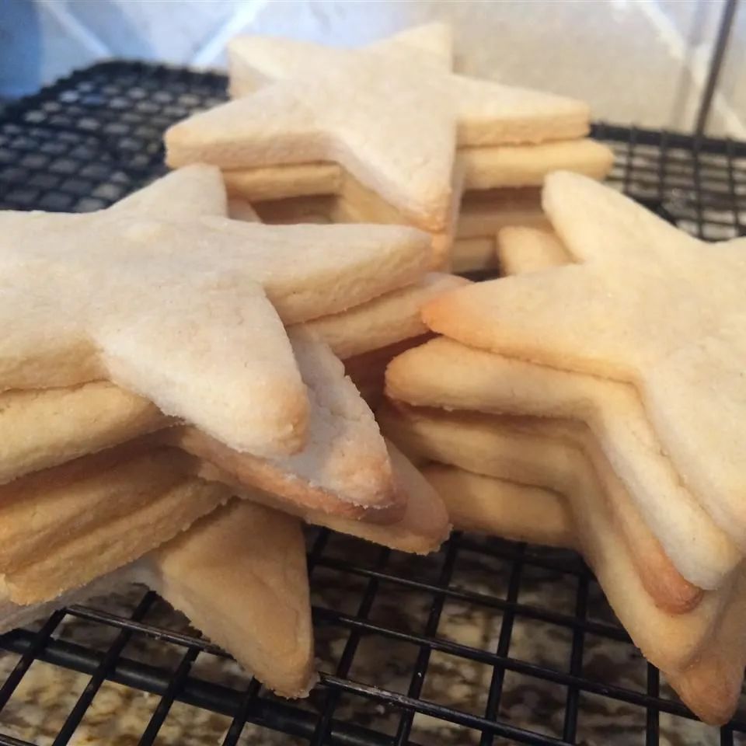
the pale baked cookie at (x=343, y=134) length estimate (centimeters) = 8
